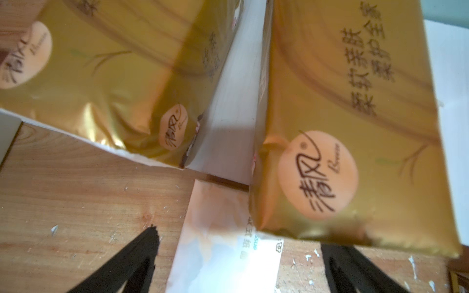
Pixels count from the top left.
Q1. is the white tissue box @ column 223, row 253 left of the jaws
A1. yes

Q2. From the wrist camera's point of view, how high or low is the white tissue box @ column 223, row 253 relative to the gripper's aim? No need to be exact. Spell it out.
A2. down by five centimetres

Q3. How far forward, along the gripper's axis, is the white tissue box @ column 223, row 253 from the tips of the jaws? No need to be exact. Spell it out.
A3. two centimetres

